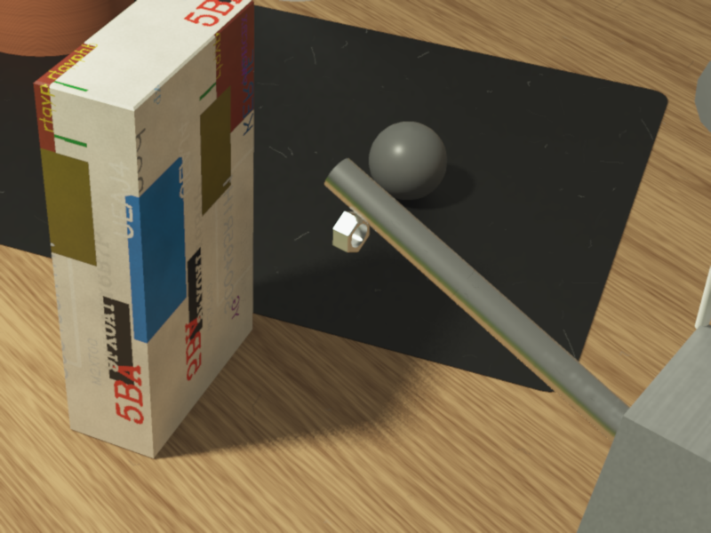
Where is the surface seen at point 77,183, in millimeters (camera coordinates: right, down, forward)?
(-97, -29, 480)

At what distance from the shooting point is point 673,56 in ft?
2.765

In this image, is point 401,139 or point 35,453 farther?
point 401,139

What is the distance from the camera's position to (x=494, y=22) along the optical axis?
86.6cm

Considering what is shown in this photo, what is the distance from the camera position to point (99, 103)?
1.495 ft

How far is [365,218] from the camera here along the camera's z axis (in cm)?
35.3

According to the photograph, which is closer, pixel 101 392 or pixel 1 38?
pixel 101 392

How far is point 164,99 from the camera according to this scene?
0.470 metres

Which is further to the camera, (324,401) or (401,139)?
(401,139)

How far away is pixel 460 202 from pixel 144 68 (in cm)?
26.8

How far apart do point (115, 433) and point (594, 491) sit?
1.271 ft

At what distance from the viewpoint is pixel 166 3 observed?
20.12 inches

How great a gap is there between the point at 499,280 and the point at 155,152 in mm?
231

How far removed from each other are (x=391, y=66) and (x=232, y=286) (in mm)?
277

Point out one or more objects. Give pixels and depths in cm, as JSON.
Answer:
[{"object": "box", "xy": [150, 211], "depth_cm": 48.4}]

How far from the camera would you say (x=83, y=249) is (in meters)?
0.498

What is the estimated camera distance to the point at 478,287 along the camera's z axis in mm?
344

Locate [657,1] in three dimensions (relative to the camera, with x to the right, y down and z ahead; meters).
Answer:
(0.199, -0.175, 0.902)
